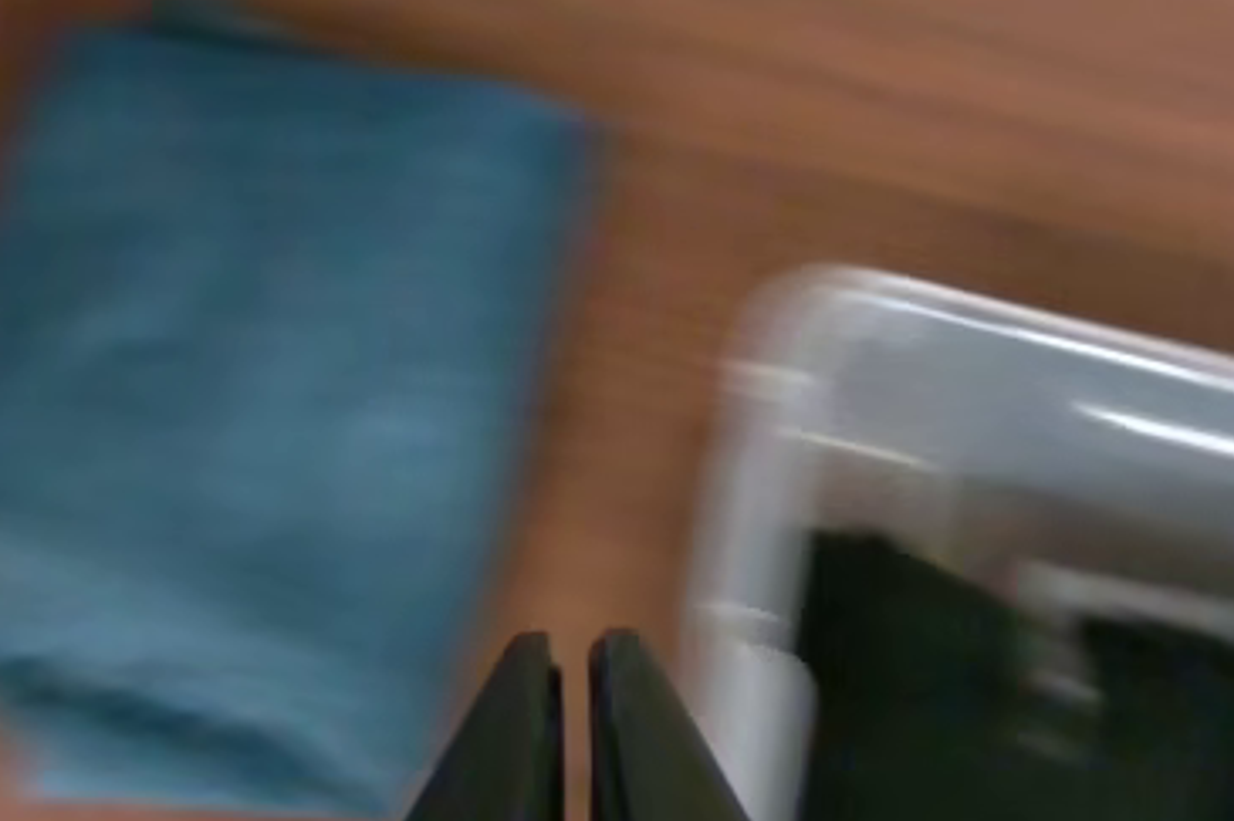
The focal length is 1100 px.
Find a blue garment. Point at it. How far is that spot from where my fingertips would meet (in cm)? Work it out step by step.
Where the fingertips would meet: at (577, 689), depth ≈ 9.5 cm
Blue garment: at (167, 488), depth ≈ 33.2 cm
Ahead = object depth - fingertip depth = 33.2 - 9.5 = 23.7 cm
Right of the fingertips ≈ -12.7 cm
Down from the fingertips ≈ 2.3 cm
Total distance = √(ahead² + right² + down²) = √(23.7² + (-12.7)² + 2.3²) = 27.0 cm
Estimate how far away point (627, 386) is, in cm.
40.5
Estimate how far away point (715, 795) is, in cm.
6.5
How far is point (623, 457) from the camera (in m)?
0.398
